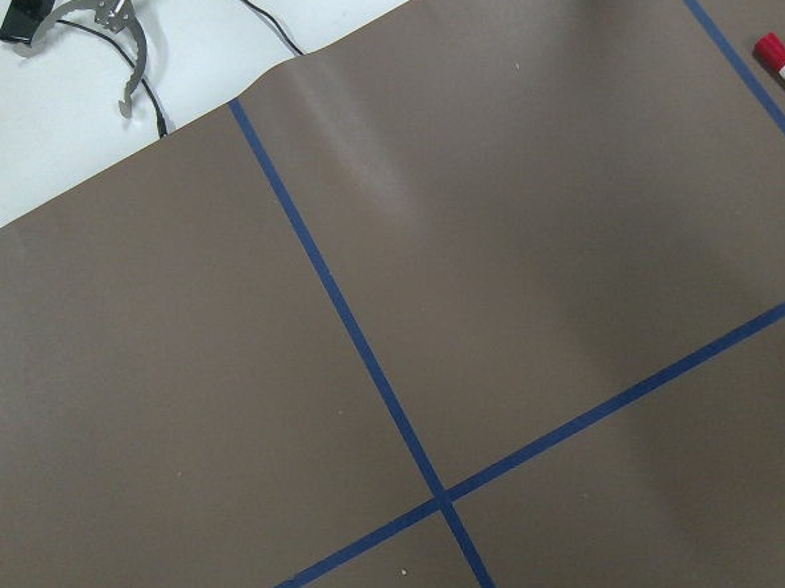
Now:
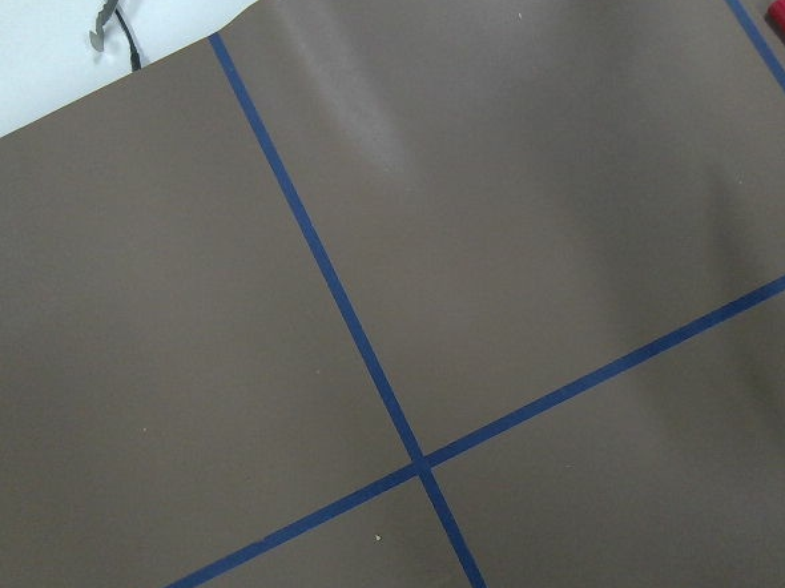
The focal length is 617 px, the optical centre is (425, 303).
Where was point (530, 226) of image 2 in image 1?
[537, 264]
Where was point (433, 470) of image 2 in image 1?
[454, 504]
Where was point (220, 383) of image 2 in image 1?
[248, 427]
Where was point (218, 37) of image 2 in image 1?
[238, 103]
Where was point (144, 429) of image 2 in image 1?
[178, 473]
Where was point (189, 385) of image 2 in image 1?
[220, 429]
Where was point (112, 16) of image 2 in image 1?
[139, 85]
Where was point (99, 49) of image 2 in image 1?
[127, 116]
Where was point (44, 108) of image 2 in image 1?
[79, 174]
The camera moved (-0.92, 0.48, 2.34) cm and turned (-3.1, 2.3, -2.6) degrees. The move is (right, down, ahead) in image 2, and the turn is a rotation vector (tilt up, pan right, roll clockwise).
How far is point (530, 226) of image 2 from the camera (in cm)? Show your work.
Match in image 1: (537, 264)
Lens distortion: small
Corrected for the turn = (537, 264) rotated by (3.1, -2.3, 2.6) degrees = (514, 235)
Disparity in x = 514 − 530 = -16 px
Pixels from centre = 514 − 425 = 89 px
Depth = (focal length × move right − pixels from centre × move ahead) ÷ disparity = (617 × (-0.92) − 89 × 2.34) ÷ (-16) = (-567.64 − 208.26) ÷ (-16) = -775.9 ÷ (-16) = 48.5 cm
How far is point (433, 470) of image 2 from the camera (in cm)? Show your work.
Match in image 1: (454, 504)
Lens distortion: small
Corrected for the turn = (454, 504) rotated by (3.1, -2.3, 2.6) degrees = (421, 468)
Disparity in x = 421 − 433 = -12 px
Pixels from centre = 421 − 425 = -4 px
Depth = (focal length × move right − pixels from centre × move ahead) ÷ disparity = (617 × (-0.92) − (-4) × 2.34) ÷ (-12) = (-567.64 − (-9.36)) ÷ (-12) = -558.28 ÷ (-12) = 46.5 cm
